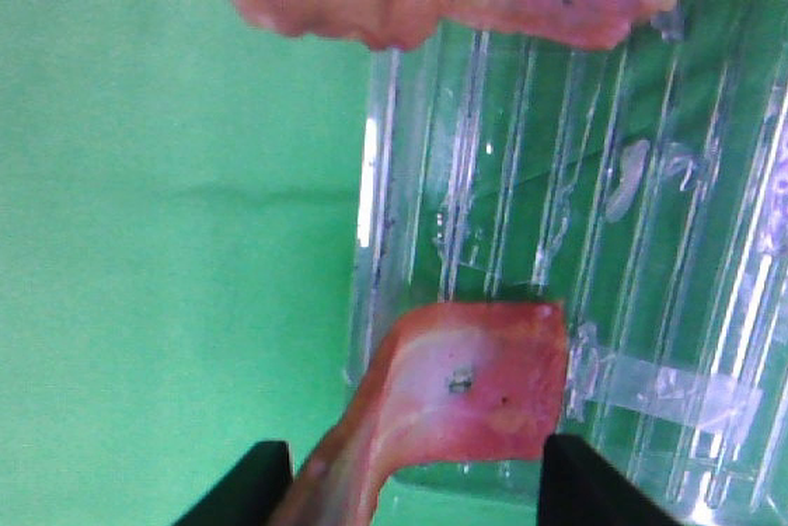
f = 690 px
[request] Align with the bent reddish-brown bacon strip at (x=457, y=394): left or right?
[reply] Right
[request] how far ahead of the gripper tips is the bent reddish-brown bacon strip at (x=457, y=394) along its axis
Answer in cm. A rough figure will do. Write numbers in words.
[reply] Five centimetres
